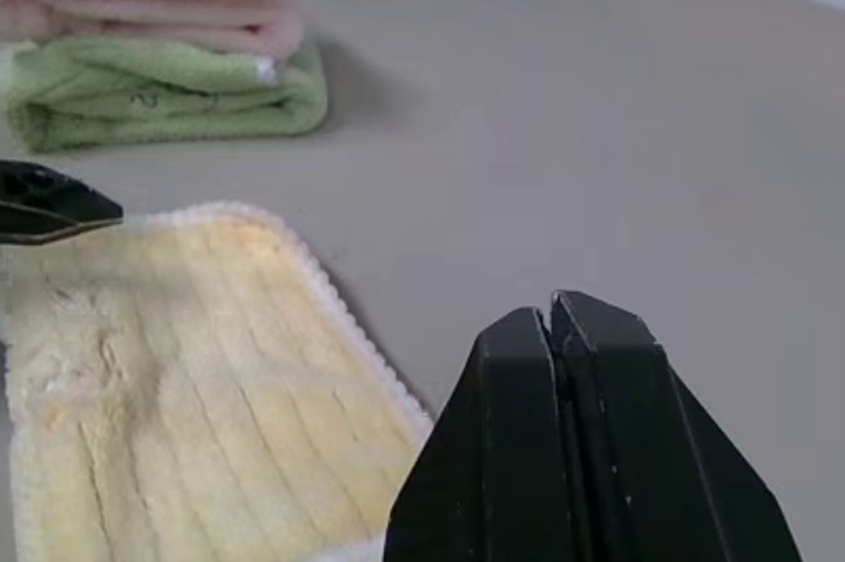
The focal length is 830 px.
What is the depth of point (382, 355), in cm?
29.3
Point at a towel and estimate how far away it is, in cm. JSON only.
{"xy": [70, 93], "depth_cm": 41.3}
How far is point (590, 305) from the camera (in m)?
0.088
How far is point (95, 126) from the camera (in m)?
0.428
